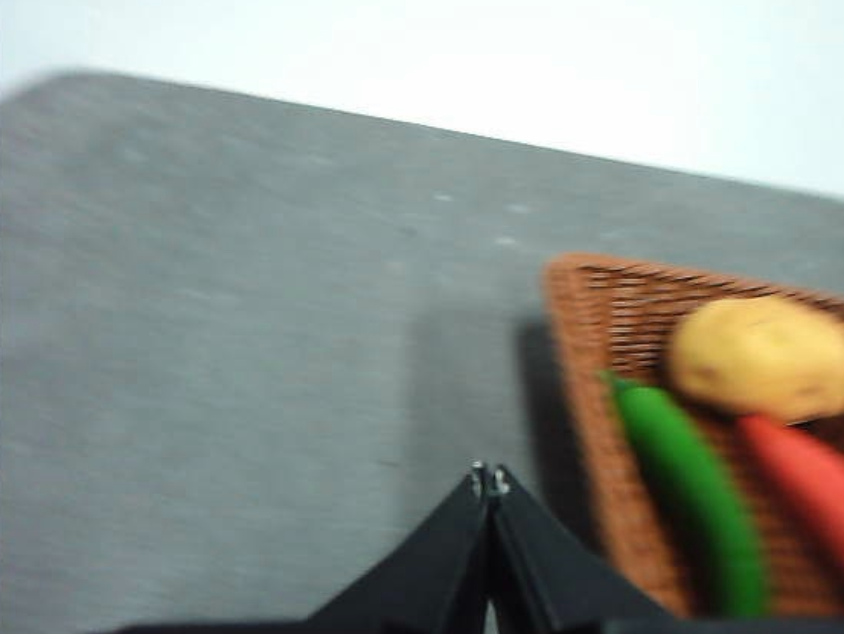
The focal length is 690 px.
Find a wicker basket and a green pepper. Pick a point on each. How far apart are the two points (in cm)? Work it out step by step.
Wicker basket: at (616, 308), depth: about 38.5 cm
Green pepper: at (689, 483), depth: about 27.3 cm
Gap in the image plane: about 7.6 cm
Depth gap = 38.5 - 27.3 = 11.2 cm
Distance = sqrt(gap in the image plane^2 + depth gap^2) = sqrt(7.6^2 + 11.2^2) = 13.5 cm
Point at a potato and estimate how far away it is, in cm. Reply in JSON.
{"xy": [774, 355], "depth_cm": 32.7}
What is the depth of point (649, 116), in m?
0.75
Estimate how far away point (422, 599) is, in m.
0.08
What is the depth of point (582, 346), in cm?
29.5
